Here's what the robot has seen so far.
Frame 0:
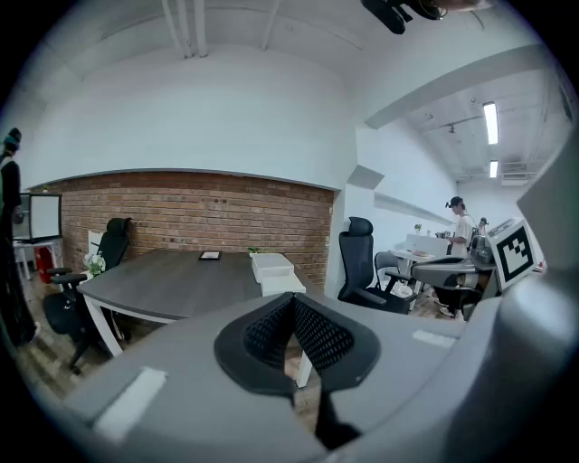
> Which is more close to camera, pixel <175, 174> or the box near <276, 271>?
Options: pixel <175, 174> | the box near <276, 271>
the box near <276, 271>
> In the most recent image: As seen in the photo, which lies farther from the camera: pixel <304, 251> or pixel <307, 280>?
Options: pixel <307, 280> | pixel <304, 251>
pixel <304, 251>
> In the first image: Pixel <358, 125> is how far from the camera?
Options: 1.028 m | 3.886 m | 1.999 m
1.028 m
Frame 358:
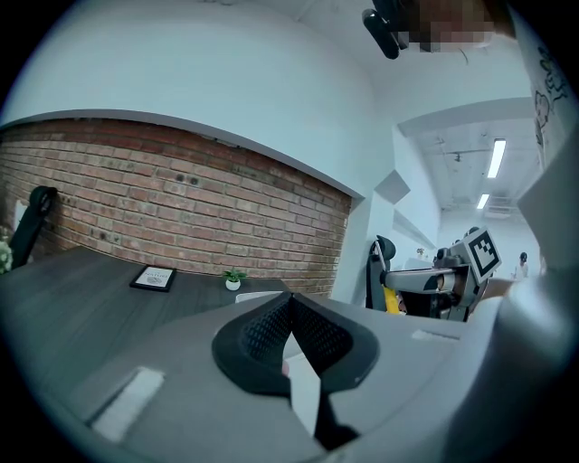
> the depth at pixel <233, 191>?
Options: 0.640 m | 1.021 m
0.640 m
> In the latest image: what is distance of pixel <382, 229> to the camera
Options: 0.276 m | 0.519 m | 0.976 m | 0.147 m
0.976 m
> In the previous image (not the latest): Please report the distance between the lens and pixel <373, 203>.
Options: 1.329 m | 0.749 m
1.329 m
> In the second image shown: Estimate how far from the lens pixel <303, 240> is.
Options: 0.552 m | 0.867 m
0.867 m
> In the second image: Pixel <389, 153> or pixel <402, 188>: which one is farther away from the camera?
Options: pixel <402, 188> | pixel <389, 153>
pixel <402, 188>
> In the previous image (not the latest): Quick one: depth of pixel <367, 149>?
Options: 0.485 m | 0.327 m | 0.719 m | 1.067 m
1.067 m
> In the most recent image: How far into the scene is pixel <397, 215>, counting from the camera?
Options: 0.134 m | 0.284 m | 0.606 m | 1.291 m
1.291 m
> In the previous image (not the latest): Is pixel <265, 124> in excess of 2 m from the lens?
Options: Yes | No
No
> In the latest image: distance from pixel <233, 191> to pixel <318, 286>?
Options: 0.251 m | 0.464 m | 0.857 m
0.857 m
